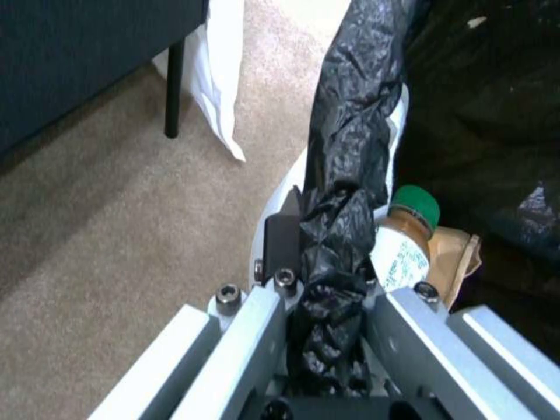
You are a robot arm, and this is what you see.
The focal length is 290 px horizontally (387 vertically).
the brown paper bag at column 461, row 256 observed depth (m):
0.262
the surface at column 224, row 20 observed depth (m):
0.454
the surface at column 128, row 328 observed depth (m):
0.406
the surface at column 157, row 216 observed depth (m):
0.488
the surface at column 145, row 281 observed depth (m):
0.439
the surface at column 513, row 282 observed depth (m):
0.239
